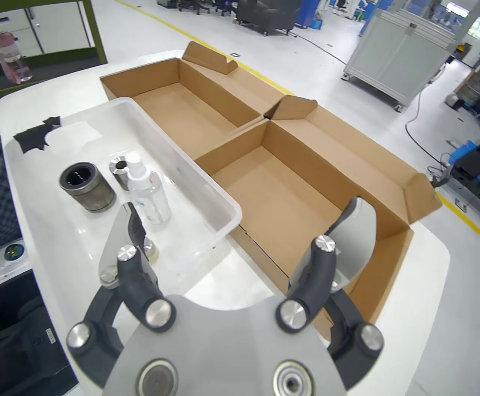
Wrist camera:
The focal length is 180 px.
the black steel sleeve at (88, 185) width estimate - 51 millimeters
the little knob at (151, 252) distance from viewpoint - 254 millimeters
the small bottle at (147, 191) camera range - 216 millimeters
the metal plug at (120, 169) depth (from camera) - 286 millimeters
